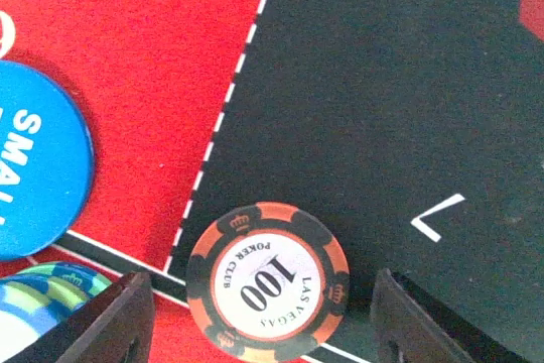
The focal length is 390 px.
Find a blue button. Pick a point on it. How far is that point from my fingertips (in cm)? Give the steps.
Where the fingertips would meet: pixel (262, 295), depth ≈ 9.5 cm
Blue button: pixel (14, 162), depth ≈ 9.3 cm
Forward = object depth - fingertip depth = 9.3 - 9.5 = -0.2 cm
Right of the fingertips ≈ -5.9 cm
Down from the fingertips ≈ -3.2 cm
Total distance = sqrt(forward^2 + right^2 + down^2) = sqrt((-0.2)^2 + (-5.9)^2 + (-3.2)^2) = 6.7 cm
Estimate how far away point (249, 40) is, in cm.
9.4
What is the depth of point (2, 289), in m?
0.09
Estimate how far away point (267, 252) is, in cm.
9.4
